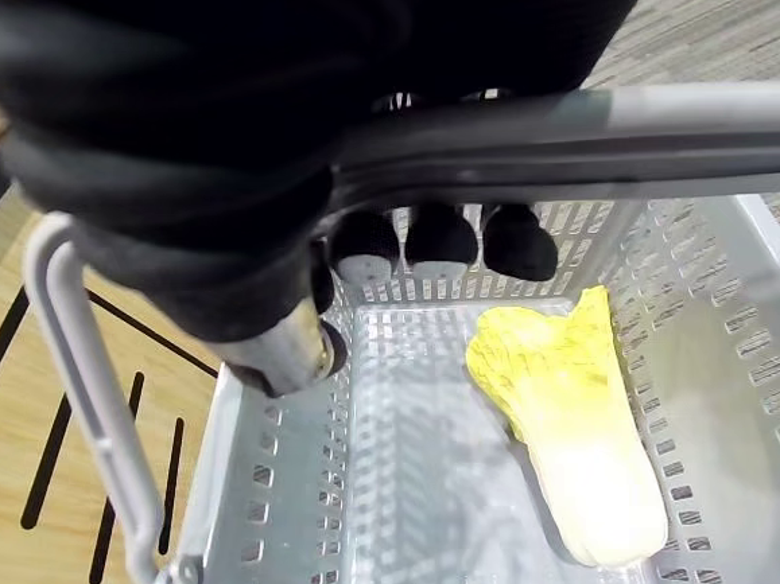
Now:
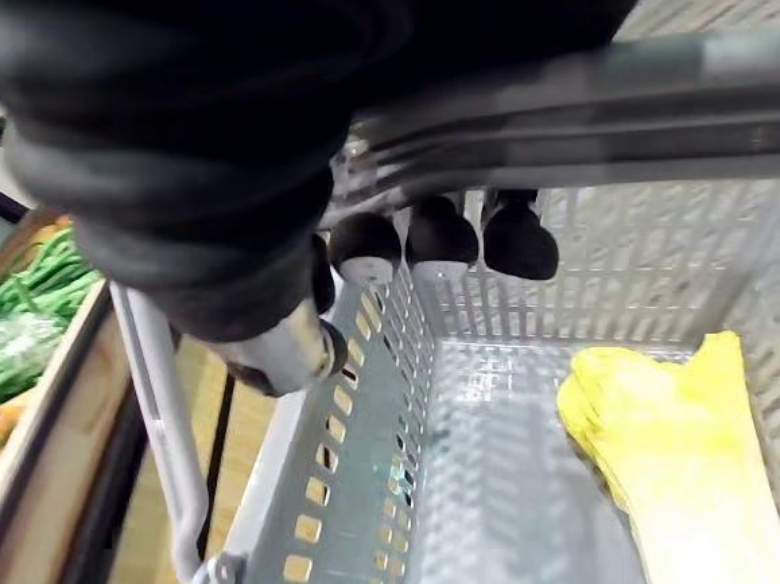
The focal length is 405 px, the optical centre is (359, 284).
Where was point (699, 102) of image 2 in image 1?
on the gripper
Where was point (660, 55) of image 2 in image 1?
moved
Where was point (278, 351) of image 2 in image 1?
on the gripper
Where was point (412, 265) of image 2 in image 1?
on the gripper
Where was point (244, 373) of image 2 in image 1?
on the gripper
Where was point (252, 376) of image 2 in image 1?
on the gripper
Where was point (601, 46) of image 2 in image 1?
on the gripper
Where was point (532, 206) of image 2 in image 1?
on the gripper
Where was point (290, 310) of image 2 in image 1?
on the gripper
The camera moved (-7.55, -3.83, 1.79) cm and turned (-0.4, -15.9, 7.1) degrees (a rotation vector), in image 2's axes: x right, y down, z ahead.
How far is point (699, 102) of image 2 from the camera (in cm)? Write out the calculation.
Same point in image 1: it moves with the camera, so can't triangulate
Depth ≈ 6.6 cm
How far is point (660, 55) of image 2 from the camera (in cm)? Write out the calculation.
Same point in image 1: it moved, so can't triangulate
Depth ≈ 6.4 cm
